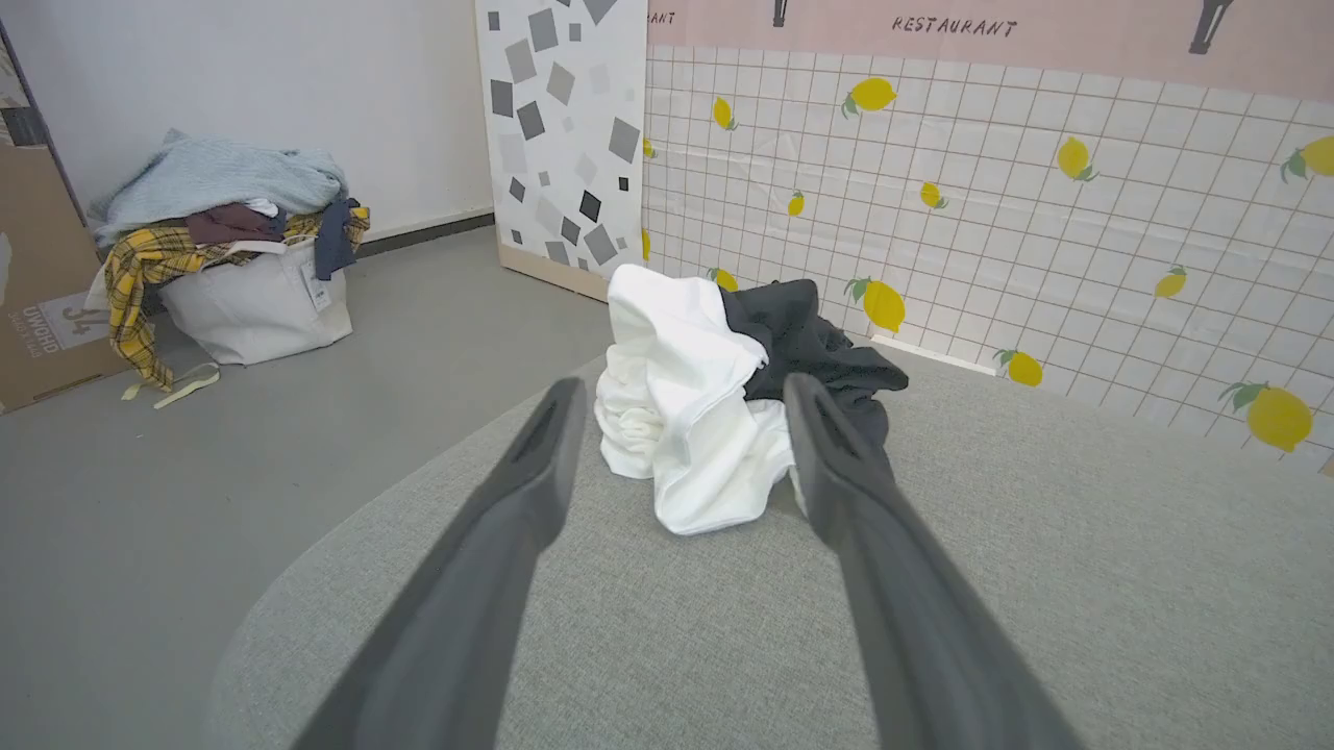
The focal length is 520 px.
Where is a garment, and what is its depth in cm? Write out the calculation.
Location: (771, 310)
Edge pixels: (726, 319), (905, 387)
Apparent span = sqrt((905 - 726)^2 + (387 - 319)^2) = 191 px
Real span: about 12.9 cm
Distance = focal length * real span / apparent span = 520 * 12.9 / 191 = 35.1 cm
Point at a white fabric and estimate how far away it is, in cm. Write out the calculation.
Location: (696, 439)
Edge pixels: (664, 276), (711, 530)
Apparent span = sqrt((711 - 664)^2 + (530 - 276)^2) = 258 px
Real span: about 16.3 cm
Distance = focal length * real span / apparent span = 520 * 16.3 / 258 = 32.9 cm
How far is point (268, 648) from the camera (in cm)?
23.4
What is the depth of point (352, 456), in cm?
91.8
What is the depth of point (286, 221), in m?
1.053
